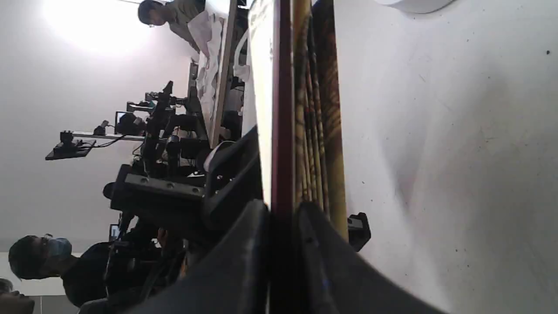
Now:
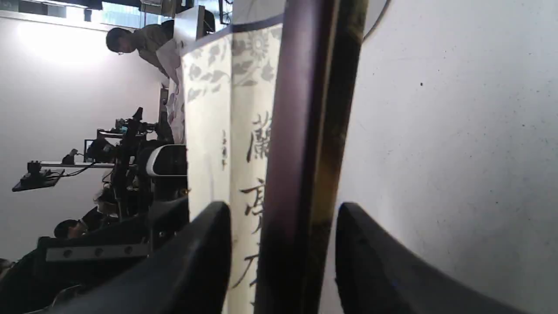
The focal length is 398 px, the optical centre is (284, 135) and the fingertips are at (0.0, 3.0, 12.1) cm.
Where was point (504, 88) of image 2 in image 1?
out of view
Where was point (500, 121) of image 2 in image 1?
out of view
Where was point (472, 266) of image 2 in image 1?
out of view
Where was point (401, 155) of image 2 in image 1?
[507, 141]
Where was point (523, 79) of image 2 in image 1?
out of view
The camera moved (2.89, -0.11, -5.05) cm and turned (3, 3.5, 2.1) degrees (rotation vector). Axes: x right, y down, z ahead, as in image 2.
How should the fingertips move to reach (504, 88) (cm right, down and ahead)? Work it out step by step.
Same point in image 1: out of view, so can't triangulate
Depth by eye ≈ 20.4 cm
Right of the camera = (x - centre x) × depth / focal length = (504 - 284) × 20.4 / 398 = 11.3 cm
Down from the camera = (y - centre y) × depth / focal length = (88 - 135) × 20.4 / 398 = -2.4 cm
Offset = (right, down, depth) - fingertips = (11.3, -2.4, 20.4) - (0.0, 3.0, 12.1) = (11.3, -5.4, 8.3) cm
Between the fingers? no
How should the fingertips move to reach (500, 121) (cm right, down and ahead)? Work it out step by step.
Same point in image 1: out of view, so can't triangulate
Depth by eye ≈ 20.5 cm
Right of the camera = (x - centre x) × depth / focal length = (500 - 284) × 20.5 / 398 = 11.1 cm
Down from the camera = (y - centre y) × depth / focal length = (121 - 135) × 20.5 / 398 = -0.7 cm
Offset = (right, down, depth) - fingertips = (11.1, -0.7, 20.5) - (0.0, 3.0, 12.1) = (11.1, -3.7, 8.4) cm
Between the fingers? no
